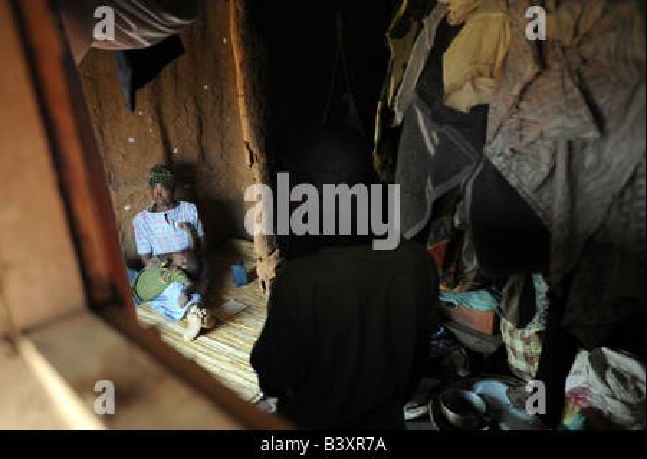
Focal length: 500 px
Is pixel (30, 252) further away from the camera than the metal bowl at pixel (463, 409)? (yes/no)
No

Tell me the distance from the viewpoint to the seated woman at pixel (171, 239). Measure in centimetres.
303.9 centimetres or so.

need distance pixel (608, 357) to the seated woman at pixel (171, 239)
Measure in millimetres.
Straight line: 2344 millimetres.

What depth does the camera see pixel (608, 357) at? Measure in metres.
Its depth is about 1.683 metres.

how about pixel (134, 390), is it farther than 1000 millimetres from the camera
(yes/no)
No

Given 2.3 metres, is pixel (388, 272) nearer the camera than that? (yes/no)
Yes

